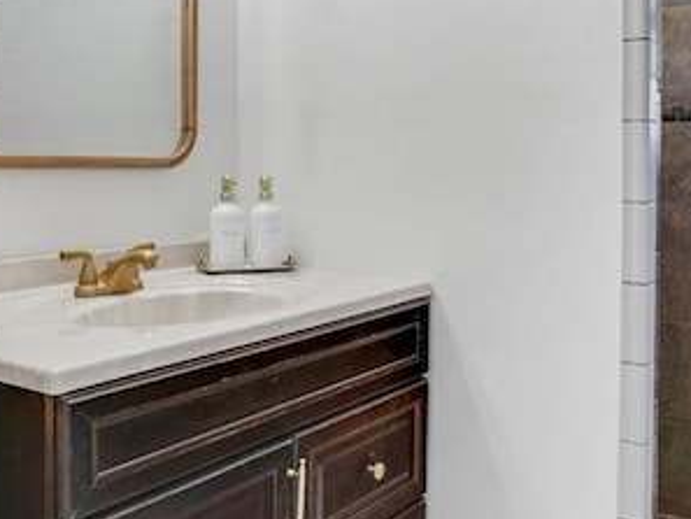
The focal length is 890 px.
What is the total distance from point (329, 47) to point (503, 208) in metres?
0.58

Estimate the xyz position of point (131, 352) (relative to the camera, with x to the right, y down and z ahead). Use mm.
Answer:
(-298, 128, 1323)

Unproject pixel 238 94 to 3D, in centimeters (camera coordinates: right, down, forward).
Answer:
(-27, -42, 227)

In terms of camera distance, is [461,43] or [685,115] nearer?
[461,43]

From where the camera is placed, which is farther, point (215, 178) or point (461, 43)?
point (215, 178)

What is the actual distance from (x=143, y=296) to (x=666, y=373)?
1729 mm

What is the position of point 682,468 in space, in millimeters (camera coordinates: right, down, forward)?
(1076, 667, 2812)

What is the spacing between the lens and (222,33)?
223cm

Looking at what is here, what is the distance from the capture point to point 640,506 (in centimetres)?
175

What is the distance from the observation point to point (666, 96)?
269 centimetres

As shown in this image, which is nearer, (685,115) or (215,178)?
(215,178)

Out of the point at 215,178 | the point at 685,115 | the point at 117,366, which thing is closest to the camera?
the point at 117,366

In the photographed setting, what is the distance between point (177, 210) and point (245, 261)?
0.73ft

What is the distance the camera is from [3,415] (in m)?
1.33

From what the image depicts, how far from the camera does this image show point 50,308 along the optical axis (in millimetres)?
1721

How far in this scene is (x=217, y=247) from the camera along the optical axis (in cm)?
209

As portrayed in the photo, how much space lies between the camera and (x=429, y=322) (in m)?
1.98

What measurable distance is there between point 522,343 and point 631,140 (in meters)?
0.49

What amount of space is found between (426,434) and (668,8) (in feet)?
5.15

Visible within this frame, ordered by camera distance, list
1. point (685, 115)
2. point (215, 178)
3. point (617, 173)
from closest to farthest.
point (617, 173), point (215, 178), point (685, 115)

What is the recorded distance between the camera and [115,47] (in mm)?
2009

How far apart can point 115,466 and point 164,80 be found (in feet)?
3.51

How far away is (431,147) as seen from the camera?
193 cm
